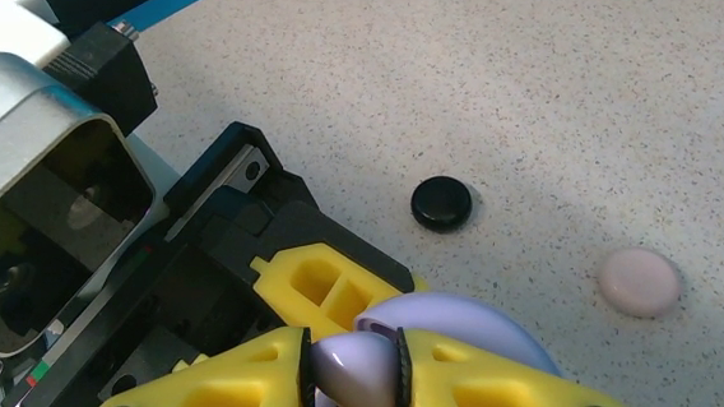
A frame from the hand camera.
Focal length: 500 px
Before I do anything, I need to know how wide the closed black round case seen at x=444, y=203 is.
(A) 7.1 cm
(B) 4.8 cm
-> (B)
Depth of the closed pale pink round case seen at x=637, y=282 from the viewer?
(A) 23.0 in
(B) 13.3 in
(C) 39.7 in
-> (B)
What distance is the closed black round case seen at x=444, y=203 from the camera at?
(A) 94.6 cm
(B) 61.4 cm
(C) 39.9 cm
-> (C)
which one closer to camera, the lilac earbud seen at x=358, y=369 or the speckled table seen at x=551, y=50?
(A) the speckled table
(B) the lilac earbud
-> (B)
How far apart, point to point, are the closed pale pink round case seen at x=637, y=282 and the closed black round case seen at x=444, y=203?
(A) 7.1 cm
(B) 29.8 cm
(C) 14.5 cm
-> (C)
